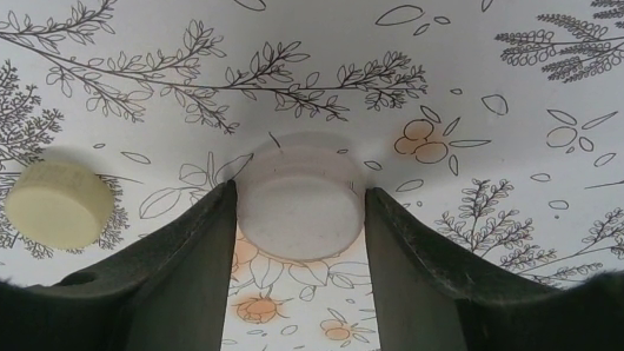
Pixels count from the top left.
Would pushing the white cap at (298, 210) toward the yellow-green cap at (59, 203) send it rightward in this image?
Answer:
No.
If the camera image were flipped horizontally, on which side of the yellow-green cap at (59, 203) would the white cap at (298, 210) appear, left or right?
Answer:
Left.
